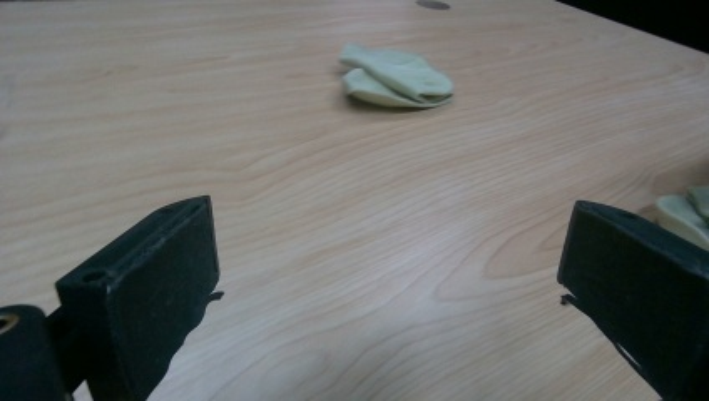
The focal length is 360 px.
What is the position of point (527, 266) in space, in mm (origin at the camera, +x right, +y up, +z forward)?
(83, -32, 174)

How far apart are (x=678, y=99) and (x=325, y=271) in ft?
1.276

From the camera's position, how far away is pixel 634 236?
7.1cm

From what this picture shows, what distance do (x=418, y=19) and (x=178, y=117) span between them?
0.345m

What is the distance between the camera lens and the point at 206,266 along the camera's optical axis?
84 mm

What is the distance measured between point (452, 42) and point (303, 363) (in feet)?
1.262

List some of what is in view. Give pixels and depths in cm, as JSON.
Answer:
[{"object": "folded cloth", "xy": [398, 76], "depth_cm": 28.0}, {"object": "held cloth", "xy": [686, 214], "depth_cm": 20.0}]

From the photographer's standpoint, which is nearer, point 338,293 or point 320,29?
point 338,293

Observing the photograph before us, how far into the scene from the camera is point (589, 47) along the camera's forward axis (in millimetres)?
440

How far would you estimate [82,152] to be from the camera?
0.208 m

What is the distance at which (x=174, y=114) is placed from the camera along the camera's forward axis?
9.70 inches

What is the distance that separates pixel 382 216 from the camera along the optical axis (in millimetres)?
191

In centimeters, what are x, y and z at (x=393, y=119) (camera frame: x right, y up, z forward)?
(2.9, 6.0, 26.7)

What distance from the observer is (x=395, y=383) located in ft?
0.423

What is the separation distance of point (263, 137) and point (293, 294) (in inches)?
4.71

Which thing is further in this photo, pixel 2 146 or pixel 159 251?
pixel 2 146

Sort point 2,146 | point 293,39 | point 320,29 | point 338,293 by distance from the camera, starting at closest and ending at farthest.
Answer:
1. point 338,293
2. point 2,146
3. point 293,39
4. point 320,29

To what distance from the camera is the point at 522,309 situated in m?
0.156
